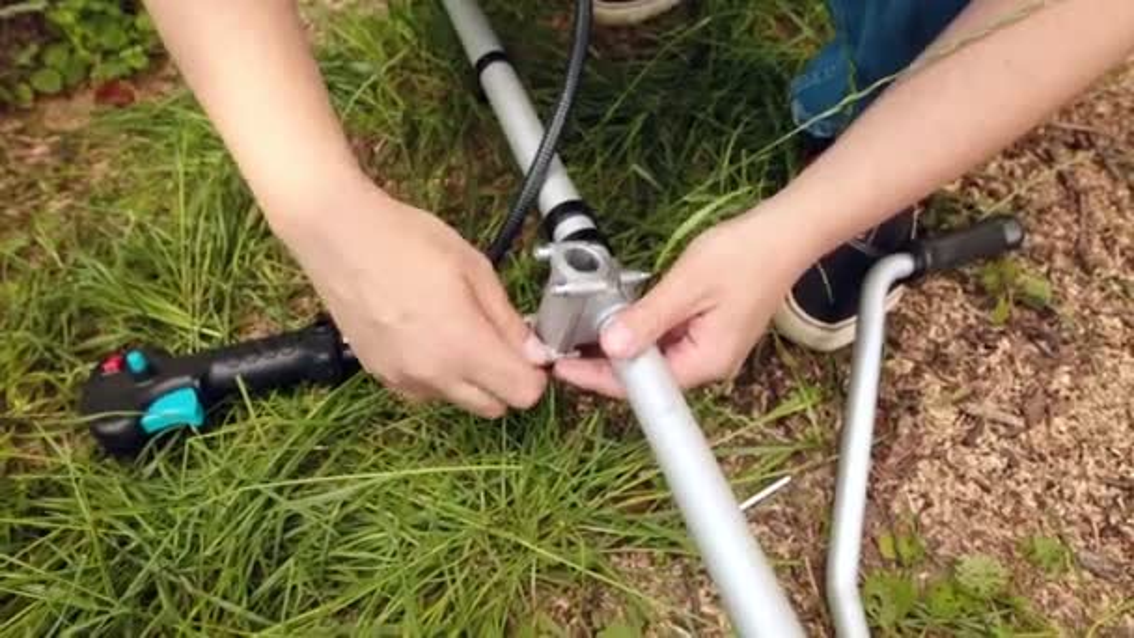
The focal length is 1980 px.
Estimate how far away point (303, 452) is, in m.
1.33
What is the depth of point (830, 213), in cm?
111.2
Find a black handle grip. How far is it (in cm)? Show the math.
Position in the image: (202, 381)
Endpoints: (82, 411), (347, 347)
Apparent span = sqrt((347 - 82)^2 + (411 - 347)^2) = 273 px
Physical span ≈ 18.0 cm
Distance from the camera = focal length * physical span / apparent span = 1980 * 18.0 / 273 = 130.5 cm
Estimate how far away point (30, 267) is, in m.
1.42
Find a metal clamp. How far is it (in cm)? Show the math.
Position in the image: (580, 293)
Endpoints: (553, 355), (605, 249)
Apparent span = sqrt((605 - 553)^2 + (355 - 249)^2) = 118 px
Physical span ≈ 6.7 cm
Distance from the camera = focal length * physical span / apparent span = 1980 * 6.7 / 118 = 112.4 cm
